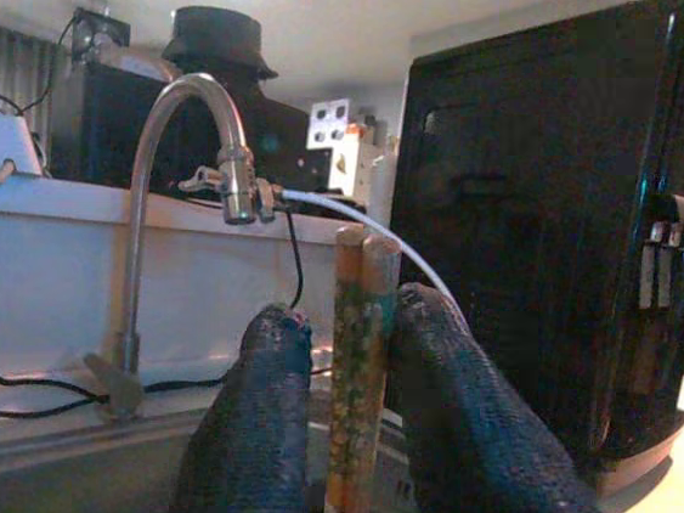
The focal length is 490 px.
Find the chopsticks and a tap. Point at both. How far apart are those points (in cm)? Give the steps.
Chopsticks: pixel (356, 390), depth: about 10.5 cm
Tap: pixel (236, 189), depth: about 34.0 cm
Difference across the image: about 11.1 cm
Depth difference = 34.0 - 10.5 = 23.5 cm
Straight-line distance = sqrt(difference across the image^2 + depth difference^2) = sqrt(11.1^2 + 23.5^2) = 26.0 cm
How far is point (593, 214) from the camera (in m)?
0.441
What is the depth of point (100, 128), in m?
0.563
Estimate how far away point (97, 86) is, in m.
0.553
